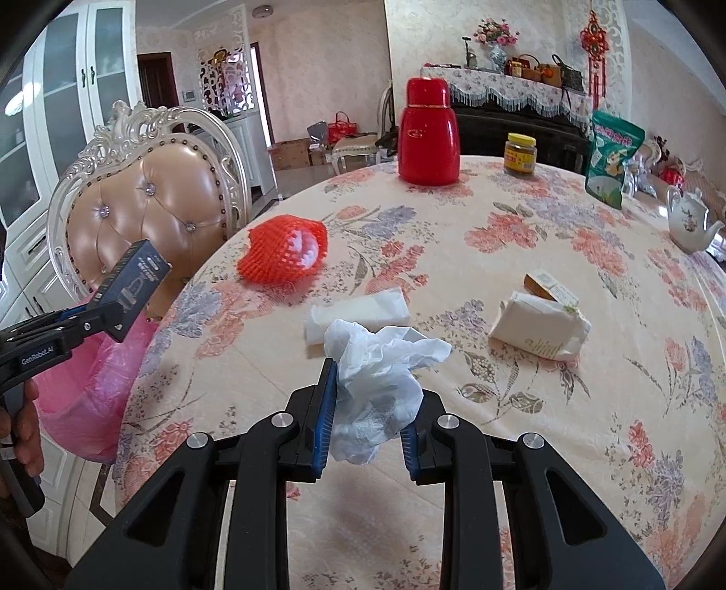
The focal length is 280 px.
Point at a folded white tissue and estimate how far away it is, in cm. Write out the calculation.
Position in the image: (358, 313)
Edges: (304, 328), (406, 304)
Span in the image = sqrt((406 - 304)^2 + (328 - 304)^2) = 105 px
Real span ≈ 9.3 cm
Depth = focal length * real span / span in the image = 280 * 9.3 / 105 = 24.8 cm
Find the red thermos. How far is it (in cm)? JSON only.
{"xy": [429, 131], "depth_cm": 47.1}
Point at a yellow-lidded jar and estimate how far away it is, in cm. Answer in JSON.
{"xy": [520, 154], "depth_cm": 55.4}
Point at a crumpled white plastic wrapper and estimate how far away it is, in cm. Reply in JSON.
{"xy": [376, 376], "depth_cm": 9.4}
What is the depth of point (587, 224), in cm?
40.3
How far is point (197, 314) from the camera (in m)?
0.302
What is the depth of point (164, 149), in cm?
41.2
